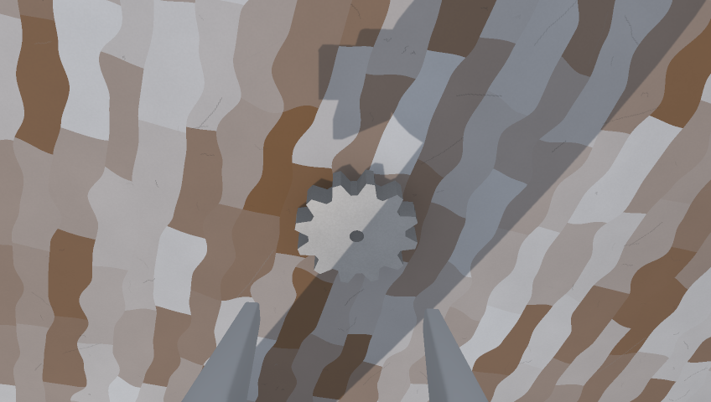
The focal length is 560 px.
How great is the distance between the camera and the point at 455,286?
27.3 centimetres

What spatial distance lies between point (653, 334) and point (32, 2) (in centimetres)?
32.2

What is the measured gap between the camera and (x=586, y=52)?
0.210 metres

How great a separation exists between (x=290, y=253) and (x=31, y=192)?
0.374 feet

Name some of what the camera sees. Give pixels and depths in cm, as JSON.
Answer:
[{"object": "gear", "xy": [356, 226], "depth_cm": 23.8}]

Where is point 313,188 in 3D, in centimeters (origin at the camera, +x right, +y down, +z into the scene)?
(-1.8, -0.5, 23.7)

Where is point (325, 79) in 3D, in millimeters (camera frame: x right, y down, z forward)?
(-11, -47, 214)

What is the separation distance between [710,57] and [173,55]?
20.3 cm

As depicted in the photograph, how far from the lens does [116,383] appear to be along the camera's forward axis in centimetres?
30.7

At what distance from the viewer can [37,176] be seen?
0.234m

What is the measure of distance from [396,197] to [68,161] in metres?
0.137

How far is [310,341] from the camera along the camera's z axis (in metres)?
0.292

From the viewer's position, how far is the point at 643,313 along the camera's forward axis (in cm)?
28.6

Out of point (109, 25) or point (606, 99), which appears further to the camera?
point (606, 99)

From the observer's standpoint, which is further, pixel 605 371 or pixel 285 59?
pixel 605 371

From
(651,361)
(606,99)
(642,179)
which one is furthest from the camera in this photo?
(651,361)

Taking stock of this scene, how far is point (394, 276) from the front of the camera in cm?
26.9

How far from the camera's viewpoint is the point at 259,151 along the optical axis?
0.230 m
